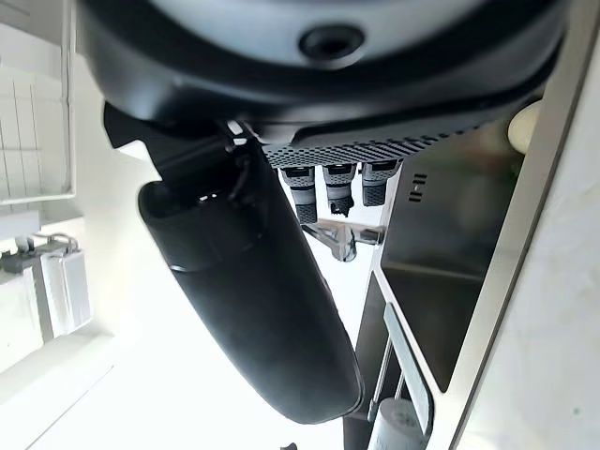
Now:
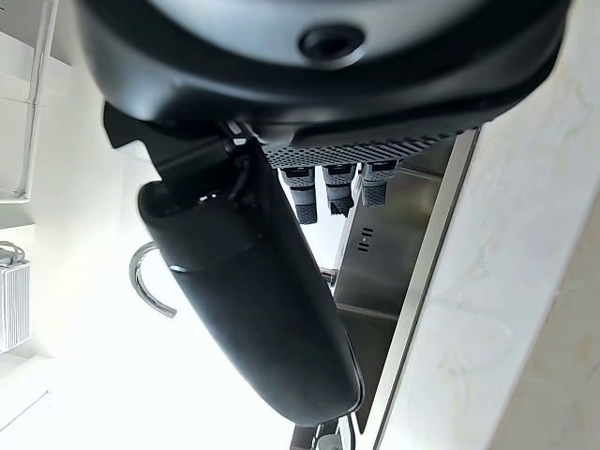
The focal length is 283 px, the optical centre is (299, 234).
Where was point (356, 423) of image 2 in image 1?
[431, 380]
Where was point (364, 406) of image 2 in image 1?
[438, 362]
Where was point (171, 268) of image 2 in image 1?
on the gripper
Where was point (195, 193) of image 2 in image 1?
on the gripper
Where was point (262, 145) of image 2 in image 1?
on the gripper
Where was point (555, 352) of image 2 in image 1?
out of view
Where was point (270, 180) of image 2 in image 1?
on the gripper
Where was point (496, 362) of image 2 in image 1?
out of view
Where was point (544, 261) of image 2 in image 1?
out of view
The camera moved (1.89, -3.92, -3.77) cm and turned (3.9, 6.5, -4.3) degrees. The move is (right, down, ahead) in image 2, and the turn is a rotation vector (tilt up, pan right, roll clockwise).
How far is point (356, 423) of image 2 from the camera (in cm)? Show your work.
Same point in image 1: (431, 380)
Lens distortion: small
With the camera's turn undone = (431, 380) rotated by (-3.9, -6.5, 4.3) degrees = (386, 407)
Disparity in x = 386 - 356 = 30 px
Pixels from centre = 386 - 299 = 87 px
Depth = (focal length * move right - pixels from centre * move ahead) / disparity = (283 * 1.89 - 87 * (-3.77)) / 30 = (534.87 - (-327.99)) / 30 = 862.86 / 30 = 28.8 cm
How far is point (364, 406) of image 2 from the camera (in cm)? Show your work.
Same point in image 1: (438, 362)
Lens distortion: small
With the camera's turn undone = (438, 362) rotated by (-3.9, -6.5, 4.3) degrees = (394, 388)
Disparity in x = 394 - 364 = 30 px
Pixels from centre = 394 - 299 = 95 px
Depth = (focal length * move right - pixels from centre * move ahead) / disparity = (283 * 1.89 - 95 * (-3.77)) / 30 = (534.87 - (-358.15)) / 30 = 893.02 / 30 = 29.8 cm
